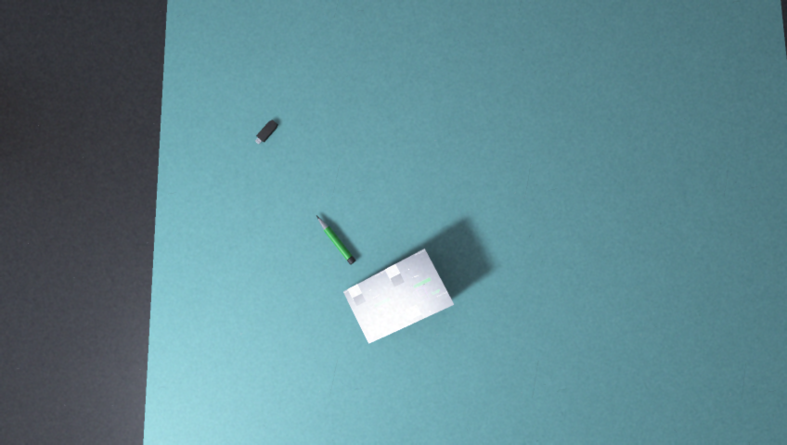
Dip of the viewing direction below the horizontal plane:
84°
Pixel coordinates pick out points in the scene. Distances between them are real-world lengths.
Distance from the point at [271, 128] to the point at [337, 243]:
0.202 m
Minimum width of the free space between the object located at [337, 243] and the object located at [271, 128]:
0.139 m
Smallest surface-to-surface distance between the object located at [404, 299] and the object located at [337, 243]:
0.029 m
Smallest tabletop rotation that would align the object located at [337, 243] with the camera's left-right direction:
52°
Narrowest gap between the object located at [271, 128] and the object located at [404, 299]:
0.255 m
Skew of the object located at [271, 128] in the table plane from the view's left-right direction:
50°
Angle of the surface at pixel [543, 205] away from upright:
90°
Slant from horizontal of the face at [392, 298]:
23°
